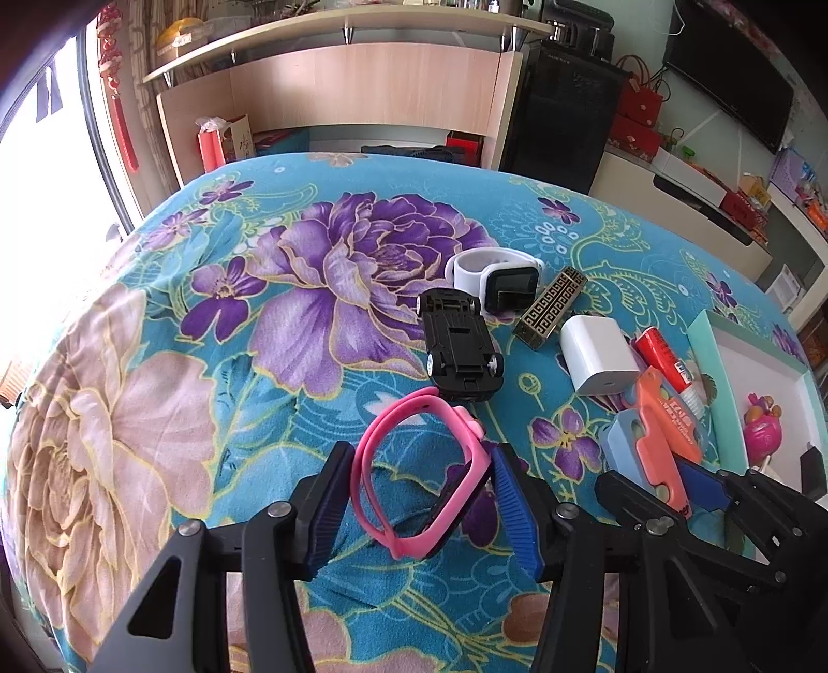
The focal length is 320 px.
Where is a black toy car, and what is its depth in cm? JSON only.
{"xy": [464, 365], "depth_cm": 14.5}
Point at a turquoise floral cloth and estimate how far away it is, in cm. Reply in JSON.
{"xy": [251, 328], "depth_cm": 17.5}
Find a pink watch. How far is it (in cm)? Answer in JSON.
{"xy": [458, 494], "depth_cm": 11.1}
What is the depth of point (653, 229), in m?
0.301
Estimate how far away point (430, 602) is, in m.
0.105
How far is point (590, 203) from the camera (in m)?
0.298
